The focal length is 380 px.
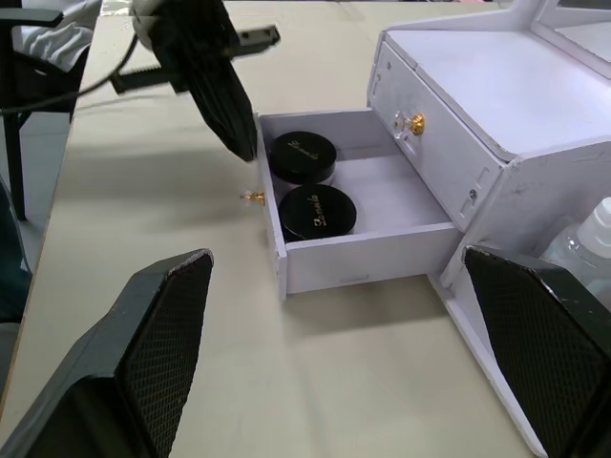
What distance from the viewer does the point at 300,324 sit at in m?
0.24

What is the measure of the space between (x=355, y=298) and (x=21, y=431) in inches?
8.57

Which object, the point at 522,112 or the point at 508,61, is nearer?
the point at 522,112

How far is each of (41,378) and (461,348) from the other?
0.808 ft

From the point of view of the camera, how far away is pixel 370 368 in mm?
222

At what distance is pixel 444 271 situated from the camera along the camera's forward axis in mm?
245

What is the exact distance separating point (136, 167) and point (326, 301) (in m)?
0.20

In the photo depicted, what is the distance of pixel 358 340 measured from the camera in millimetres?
234

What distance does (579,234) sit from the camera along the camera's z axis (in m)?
0.18

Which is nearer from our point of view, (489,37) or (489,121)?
(489,121)

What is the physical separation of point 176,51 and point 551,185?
9.25 inches

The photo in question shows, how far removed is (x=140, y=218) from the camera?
286mm

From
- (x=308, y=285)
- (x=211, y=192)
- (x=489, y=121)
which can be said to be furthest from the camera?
(x=211, y=192)

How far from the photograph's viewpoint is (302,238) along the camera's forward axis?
0.772 feet

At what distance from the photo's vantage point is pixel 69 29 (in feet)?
2.98

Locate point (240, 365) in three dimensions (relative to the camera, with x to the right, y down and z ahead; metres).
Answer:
(-0.038, 0.081, 0.217)

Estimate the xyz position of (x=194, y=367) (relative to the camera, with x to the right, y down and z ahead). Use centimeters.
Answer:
(-2.5, 3.2, 8.5)

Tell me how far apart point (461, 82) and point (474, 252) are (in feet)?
0.54

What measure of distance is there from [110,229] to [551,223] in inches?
11.73

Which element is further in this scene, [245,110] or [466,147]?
[245,110]

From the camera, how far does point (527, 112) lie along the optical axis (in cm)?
20.4

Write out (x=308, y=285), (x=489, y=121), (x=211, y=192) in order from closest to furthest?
(x=489, y=121) → (x=308, y=285) → (x=211, y=192)

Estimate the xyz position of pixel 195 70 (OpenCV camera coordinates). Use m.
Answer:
(-0.071, -0.102, 0.241)
